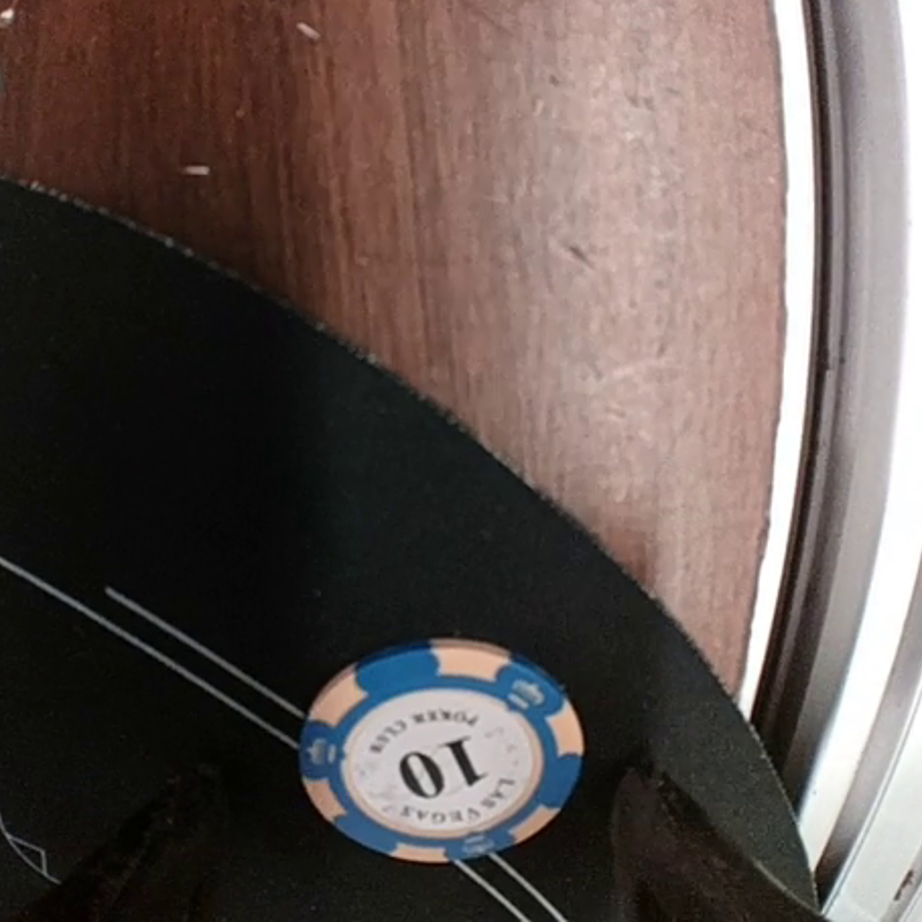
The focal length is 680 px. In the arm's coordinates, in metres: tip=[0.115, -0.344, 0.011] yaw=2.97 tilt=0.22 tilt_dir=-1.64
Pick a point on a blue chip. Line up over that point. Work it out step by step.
Blue chip: at (441, 748)
Going straight down, the gripper lands at: (420, 803)
Offset right in the picture ≈ 0.004 m
Offset up in the picture ≈ 0.013 m
Picture right, in the arm's axes = (cos(yaw), sin(yaw)) = (cos(2.97), sin(2.97)) = (-0.985, 0.171)
Picture up, in the arm's axes = (-sin(yaw), cos(yaw)) = (-0.171, -0.985)
Move = offset right × picture right + offset up × picture up = 0.004 × (-0.985, 0.171) + 0.013 × (-0.171, -0.985) = (-0.006, -0.012) m
Target = tip + move = (0.115, -0.344) + (-0.006, -0.012) = (0.109, -0.356) m
Distance to move = √((-0.006)² + (-0.012)²) = 0.013 m
Lined up before moving (within 0.02 m)? 0.013 < 0.02, so yes
